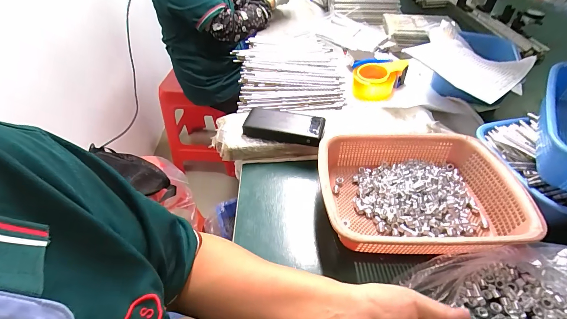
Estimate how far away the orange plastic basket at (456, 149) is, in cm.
45.3
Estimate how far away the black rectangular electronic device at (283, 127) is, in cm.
55.2
